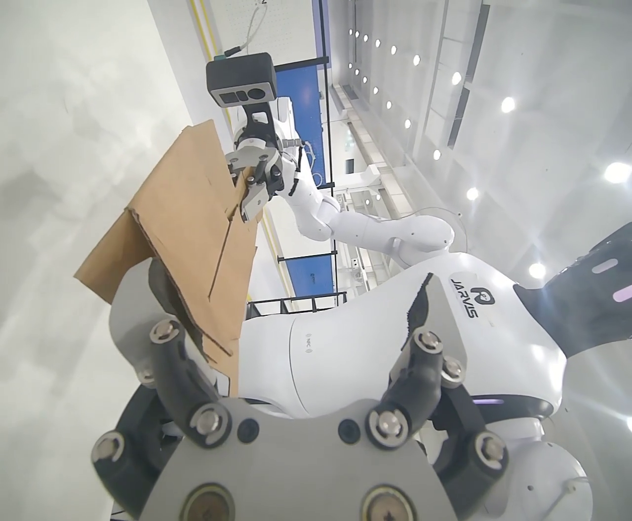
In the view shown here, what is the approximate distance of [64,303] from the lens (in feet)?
0.77

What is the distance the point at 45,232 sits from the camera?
0.727 feet

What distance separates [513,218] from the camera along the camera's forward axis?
11.949 feet

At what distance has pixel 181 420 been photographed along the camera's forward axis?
2.37 inches

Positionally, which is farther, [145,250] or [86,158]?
[86,158]

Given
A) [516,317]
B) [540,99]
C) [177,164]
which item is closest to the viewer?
[177,164]

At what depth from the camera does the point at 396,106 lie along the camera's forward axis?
18.296 ft

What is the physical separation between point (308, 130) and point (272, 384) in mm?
2953

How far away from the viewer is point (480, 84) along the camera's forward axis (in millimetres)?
3535

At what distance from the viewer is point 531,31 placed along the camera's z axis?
8.581ft

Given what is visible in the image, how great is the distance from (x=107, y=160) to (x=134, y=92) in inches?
6.05

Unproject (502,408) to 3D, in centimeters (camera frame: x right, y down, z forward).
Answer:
(27.8, 19.8, 30.5)

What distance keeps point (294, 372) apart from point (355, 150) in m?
6.91

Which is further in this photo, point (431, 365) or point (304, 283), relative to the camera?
point (304, 283)

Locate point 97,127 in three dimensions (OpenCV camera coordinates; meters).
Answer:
(-0.270, -0.182, 0.291)

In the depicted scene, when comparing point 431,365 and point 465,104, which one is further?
point 465,104

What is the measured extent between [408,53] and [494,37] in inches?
81.70

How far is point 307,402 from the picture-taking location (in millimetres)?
441

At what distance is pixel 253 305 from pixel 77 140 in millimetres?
2449

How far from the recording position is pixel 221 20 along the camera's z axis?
6.755 ft

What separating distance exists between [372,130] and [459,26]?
118.47 inches

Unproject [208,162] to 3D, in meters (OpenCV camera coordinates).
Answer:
(-0.070, -0.077, 0.173)

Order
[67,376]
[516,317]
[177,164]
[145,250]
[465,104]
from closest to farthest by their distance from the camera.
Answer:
[145,250] < [177,164] < [67,376] < [516,317] < [465,104]
